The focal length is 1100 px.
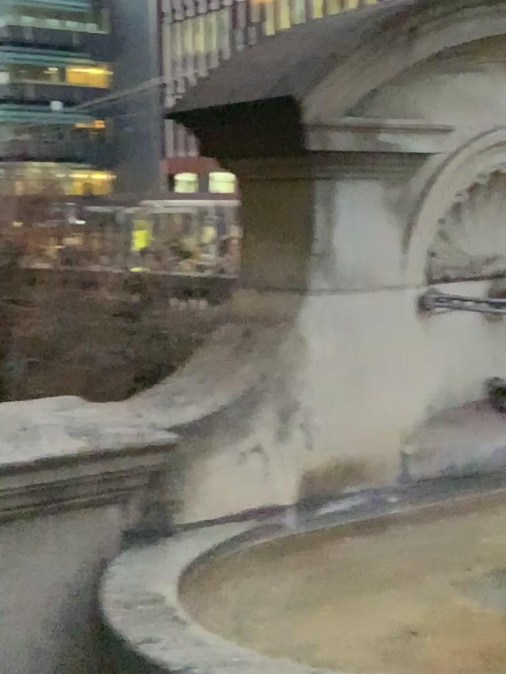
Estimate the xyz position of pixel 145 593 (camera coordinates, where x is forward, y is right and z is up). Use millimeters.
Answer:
(2240, -212, -511)

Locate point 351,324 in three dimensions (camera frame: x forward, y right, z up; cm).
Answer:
(297, 27, 3)

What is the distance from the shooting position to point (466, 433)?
3235 millimetres

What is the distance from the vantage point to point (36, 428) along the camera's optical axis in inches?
101

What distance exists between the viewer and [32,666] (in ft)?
8.28

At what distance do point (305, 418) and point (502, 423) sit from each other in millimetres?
749

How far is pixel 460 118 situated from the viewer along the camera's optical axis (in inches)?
122

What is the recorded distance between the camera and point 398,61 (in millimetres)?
2910

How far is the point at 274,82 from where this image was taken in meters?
2.72

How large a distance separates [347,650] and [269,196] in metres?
1.25

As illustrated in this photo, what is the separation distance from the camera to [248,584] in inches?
112

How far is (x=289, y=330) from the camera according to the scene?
2.87 meters

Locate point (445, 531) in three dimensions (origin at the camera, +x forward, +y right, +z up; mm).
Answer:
(3216, 563, -570)

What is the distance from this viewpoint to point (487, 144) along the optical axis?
3.15 meters
